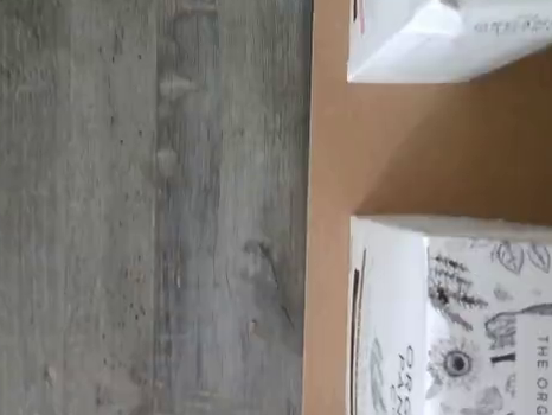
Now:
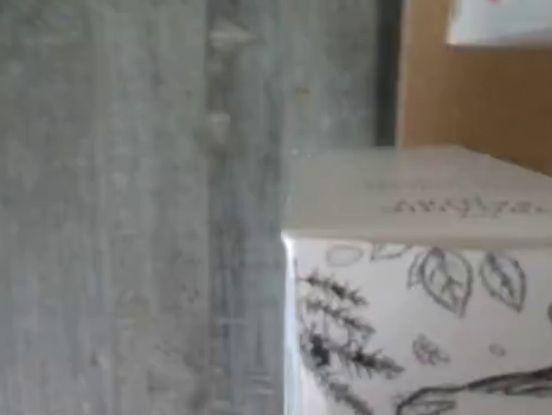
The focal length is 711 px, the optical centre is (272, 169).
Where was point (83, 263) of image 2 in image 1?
[40, 282]
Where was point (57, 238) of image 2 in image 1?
[18, 259]
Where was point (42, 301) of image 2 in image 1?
[1, 317]
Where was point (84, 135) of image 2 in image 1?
[47, 167]
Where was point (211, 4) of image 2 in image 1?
[160, 57]
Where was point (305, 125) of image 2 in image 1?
[240, 160]
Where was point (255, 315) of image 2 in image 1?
[195, 333]
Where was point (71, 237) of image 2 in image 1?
[31, 258]
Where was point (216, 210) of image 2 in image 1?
[161, 235]
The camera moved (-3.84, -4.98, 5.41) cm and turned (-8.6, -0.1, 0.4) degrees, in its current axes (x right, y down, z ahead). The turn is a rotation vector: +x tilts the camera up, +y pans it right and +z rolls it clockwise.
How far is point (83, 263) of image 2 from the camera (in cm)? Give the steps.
Match in image 1: (40, 282)
Lens distortion: small
With the camera's turn undone = (40, 282) rotated by (8.6, 0.1, -0.4) degrees = (45, 176)
Shift in y = 176 - 263 = -87 px
Pixels from centre = 176 - 169 = 7 px
Depth = (focal length · move down - pixels from centre · move ahead) / shift = (711 · (-4.98) - 7 · 5.41) / (-87) = (-3540.78 - 37.87) / (-87) = -3578.65 / (-87) = 41.1 cm
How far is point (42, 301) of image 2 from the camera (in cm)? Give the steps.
Match in image 1: (1, 317)
Lens distortion: small
With the camera's turn undone = (1, 317) rotated by (8.6, 0.1, -0.4) degrees = (8, 210)
Shift in y = 210 - 301 = -91 px
Pixels from centre = 210 - 169 = 41 px
Depth = (focal length · move down - pixels from centre · move ahead) / shift = (711 · (-4.98) - 41 · 5.41) / (-91) = (-3540.78 - 221.81) / (-91) = -3762.59 / (-91) = 41.3 cm
